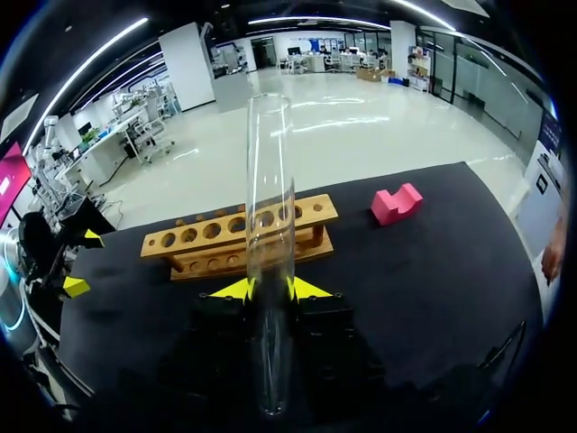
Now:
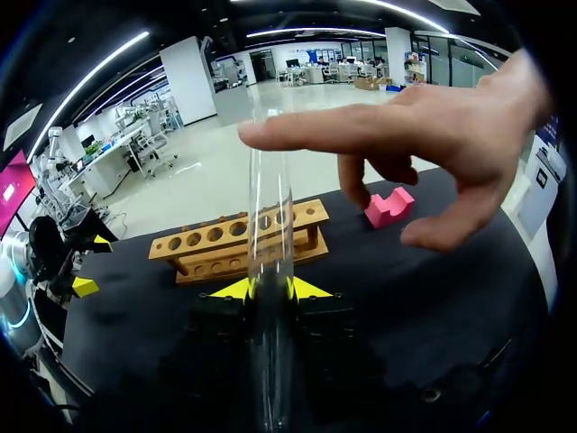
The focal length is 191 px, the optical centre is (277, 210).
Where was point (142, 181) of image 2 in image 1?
[139, 168]
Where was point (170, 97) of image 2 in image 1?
[169, 83]
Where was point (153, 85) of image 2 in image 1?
[152, 71]
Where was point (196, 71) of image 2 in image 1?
[195, 57]
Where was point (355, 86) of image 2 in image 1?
[357, 76]
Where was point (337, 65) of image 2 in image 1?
[339, 55]
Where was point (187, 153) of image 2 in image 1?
[185, 139]
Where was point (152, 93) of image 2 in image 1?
[151, 79]
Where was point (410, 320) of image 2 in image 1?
[414, 324]
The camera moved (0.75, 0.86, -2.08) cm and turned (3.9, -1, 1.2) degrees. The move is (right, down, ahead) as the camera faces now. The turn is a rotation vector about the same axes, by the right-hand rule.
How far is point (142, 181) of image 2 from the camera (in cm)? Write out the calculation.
Match in image 1: (139, 168)
Lens distortion: too large to triangulate
Estimated depth ≈ 250.2 cm
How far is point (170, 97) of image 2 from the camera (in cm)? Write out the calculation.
Match in image 1: (169, 83)
Lens distortion: too large to triangulate
Estimated depth ≈ 403.8 cm
